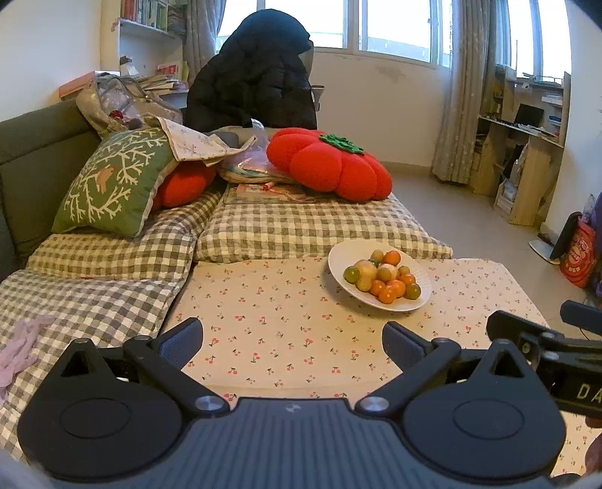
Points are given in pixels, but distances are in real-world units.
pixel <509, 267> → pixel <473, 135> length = 132 centimetres
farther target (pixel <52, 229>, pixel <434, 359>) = pixel <52, 229>
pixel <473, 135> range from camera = 184 centimetres
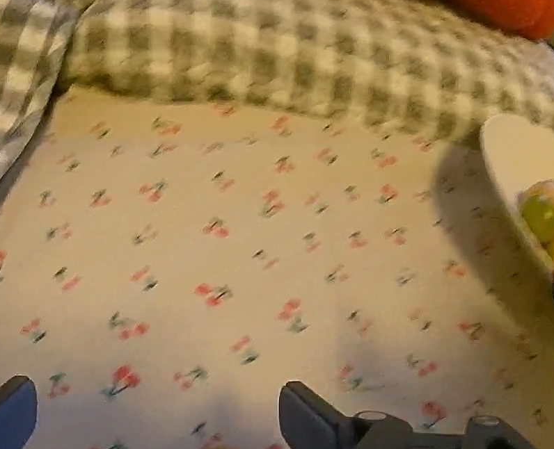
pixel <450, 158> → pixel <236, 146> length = 17 centimetres
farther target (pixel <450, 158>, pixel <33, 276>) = pixel <450, 158>
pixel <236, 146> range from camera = 33 centimetres
